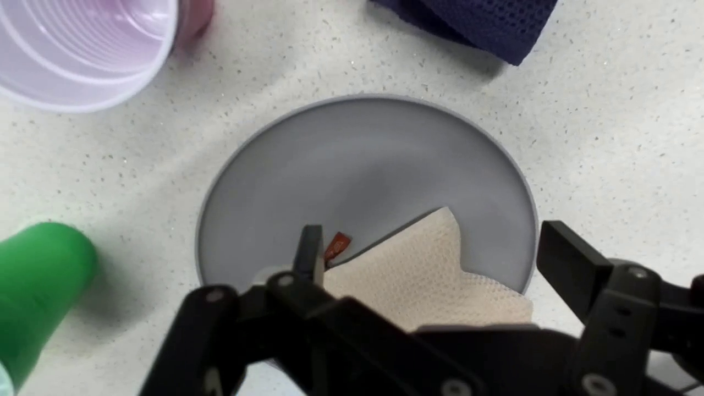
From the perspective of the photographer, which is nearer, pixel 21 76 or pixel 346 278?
pixel 21 76

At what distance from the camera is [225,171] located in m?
0.278

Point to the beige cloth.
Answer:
(410, 269)

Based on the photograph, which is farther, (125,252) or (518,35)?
(125,252)

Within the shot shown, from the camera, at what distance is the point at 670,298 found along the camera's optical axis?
0.353 feet

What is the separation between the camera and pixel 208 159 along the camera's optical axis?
289 mm

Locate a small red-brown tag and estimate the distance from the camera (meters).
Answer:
(336, 246), 0.314 meters

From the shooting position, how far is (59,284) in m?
0.269

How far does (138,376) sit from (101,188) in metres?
0.192

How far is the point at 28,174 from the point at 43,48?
6.05 inches

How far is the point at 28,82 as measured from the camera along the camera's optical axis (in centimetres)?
16.1

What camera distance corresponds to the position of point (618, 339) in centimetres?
8.0

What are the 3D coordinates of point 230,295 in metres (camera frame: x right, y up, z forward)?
(-0.033, -0.027, 0.107)

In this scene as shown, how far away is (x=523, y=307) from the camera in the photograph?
0.993 ft

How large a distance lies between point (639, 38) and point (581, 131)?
6.8 centimetres

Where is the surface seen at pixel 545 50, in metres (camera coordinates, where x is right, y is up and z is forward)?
(0.127, 0.096, 0.269)

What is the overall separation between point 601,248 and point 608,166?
7.6 centimetres

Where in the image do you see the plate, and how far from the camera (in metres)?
[358,148], 0.287 metres

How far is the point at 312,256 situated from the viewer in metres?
0.133

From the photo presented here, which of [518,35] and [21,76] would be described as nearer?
[21,76]
